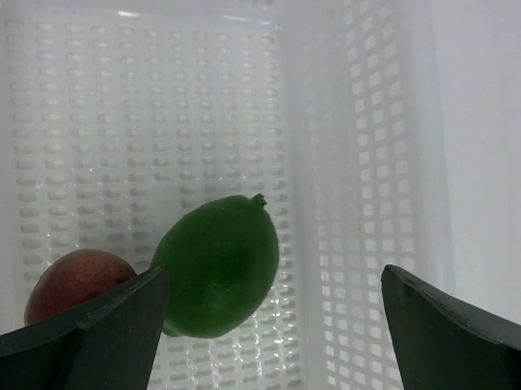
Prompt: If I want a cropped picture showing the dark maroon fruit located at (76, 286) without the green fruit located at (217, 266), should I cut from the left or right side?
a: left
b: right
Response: b: right

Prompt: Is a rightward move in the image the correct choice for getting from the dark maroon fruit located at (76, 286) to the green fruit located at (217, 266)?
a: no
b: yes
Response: b: yes

